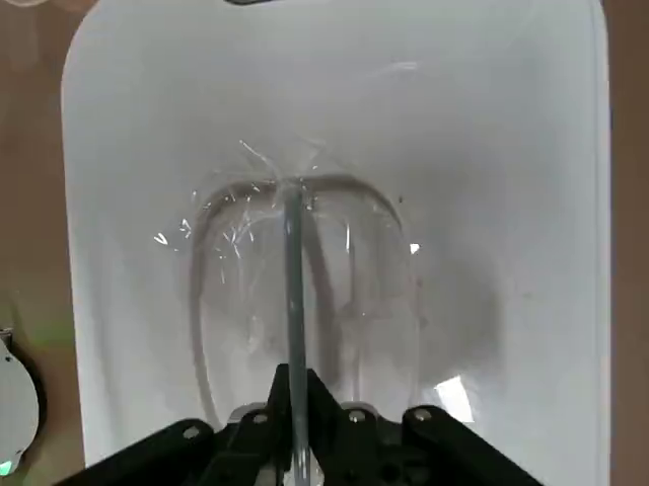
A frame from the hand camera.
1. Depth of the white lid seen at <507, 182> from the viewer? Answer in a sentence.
The white lid seen at <507, 182> appears at a camera distance of 13.6 cm.
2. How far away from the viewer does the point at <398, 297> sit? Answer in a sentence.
The point at <398, 297> lies at roughly 13.6 cm from the camera.
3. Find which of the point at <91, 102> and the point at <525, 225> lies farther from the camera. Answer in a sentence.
Of the point at <91, 102> and the point at <525, 225>, the one farther from the camera is the point at <91, 102>.
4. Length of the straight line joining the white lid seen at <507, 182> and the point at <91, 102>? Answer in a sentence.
Going straight from the white lid seen at <507, 182> to the point at <91, 102> covers 16.6 cm.
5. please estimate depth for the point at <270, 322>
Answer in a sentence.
The distance from the camera to the point at <270, 322> is 13.8 cm.
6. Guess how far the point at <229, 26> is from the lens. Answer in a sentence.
Measured from the camera, the point at <229, 26> is 14.1 cm away.
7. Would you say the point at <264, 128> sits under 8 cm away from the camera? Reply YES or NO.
NO.
